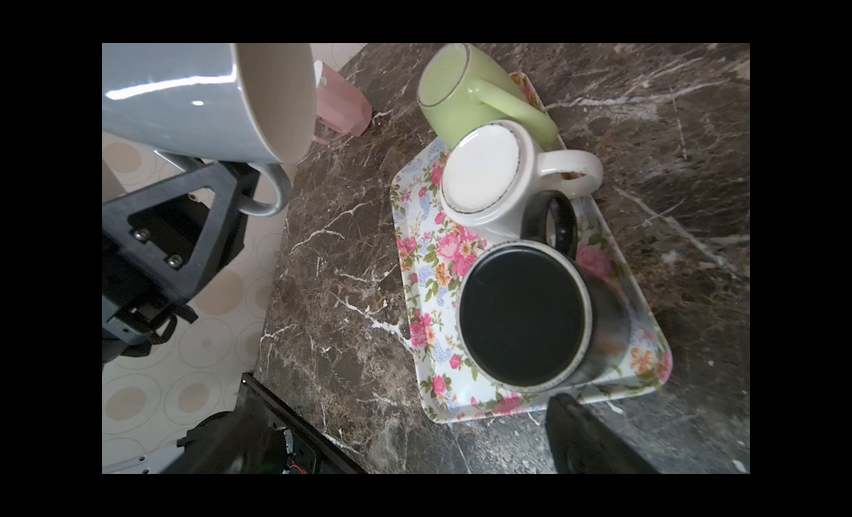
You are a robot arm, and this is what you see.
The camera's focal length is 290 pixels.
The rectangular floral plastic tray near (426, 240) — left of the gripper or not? No.
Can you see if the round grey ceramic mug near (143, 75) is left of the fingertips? Yes.
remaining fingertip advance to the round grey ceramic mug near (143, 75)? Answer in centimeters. Only counting the approach direction, the round grey ceramic mug near (143, 75) is forward of the fingertip plane by 6.8 centimeters.
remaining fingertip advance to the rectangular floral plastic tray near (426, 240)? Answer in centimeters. The approach depth from the fingertips to the rectangular floral plastic tray near (426, 240) is about 26.6 centimeters.
